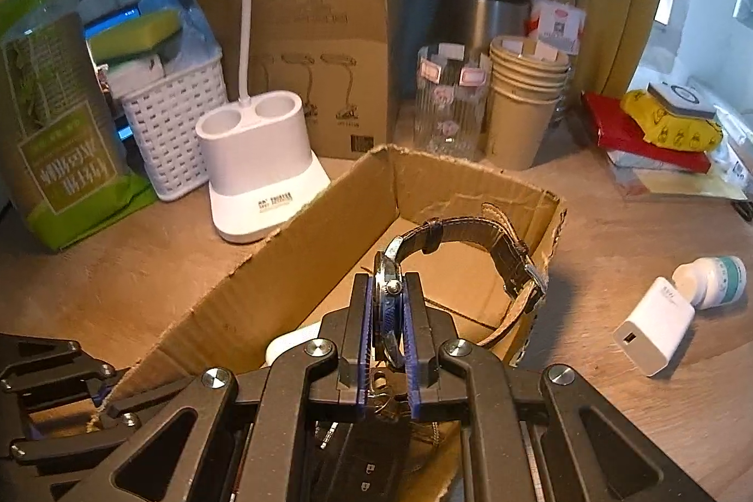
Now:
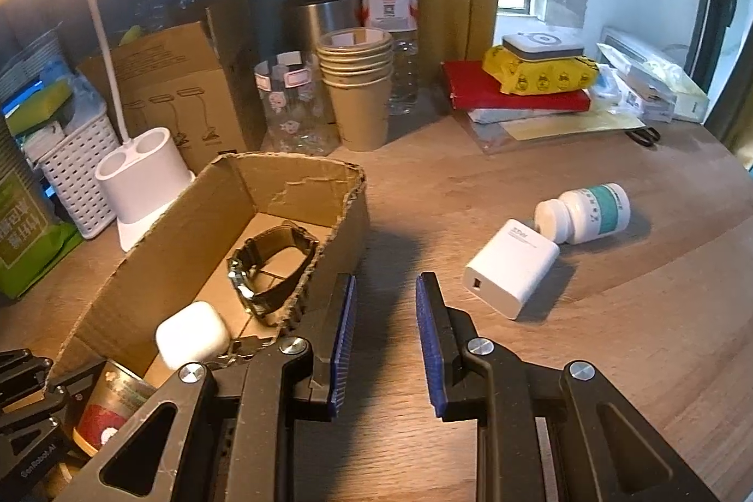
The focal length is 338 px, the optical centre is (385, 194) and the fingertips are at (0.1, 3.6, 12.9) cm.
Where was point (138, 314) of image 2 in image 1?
[248, 325]
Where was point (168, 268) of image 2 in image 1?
[294, 273]
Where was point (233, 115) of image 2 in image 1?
[385, 98]
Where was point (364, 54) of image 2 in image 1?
[542, 71]
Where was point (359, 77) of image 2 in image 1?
[533, 93]
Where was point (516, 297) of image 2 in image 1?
[665, 356]
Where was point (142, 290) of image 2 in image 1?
[260, 297]
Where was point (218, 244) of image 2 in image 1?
[353, 248]
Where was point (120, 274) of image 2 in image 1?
[239, 275]
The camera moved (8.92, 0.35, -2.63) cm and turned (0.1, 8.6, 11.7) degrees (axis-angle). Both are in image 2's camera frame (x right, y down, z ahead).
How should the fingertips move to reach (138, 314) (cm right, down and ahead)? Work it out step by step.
In image 1: (248, 325)
Lens distortion: too large to triangulate
Depth ≈ 17.6 cm
Right of the camera ≈ -17.1 cm
Down from the camera ≈ 8.3 cm
From the fingertips = (right, down, depth) − fingertips = (-17.1, 8.3, 17.6) − (0.1, 3.6, 12.9) = (-17.2, 4.7, 4.7) cm
Between the fingers? no
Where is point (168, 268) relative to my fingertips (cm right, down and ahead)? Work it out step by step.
In image 1: (294, 273)
Lens distortion: too large to triangulate
Depth ≈ 20.4 cm
Right of the camera ≈ -15.8 cm
Down from the camera ≈ 5.4 cm
From the fingertips = (right, down, depth) − fingertips = (-15.8, 5.4, 20.4) − (0.1, 3.6, 12.9) = (-15.9, 1.8, 7.5) cm
Between the fingers? no
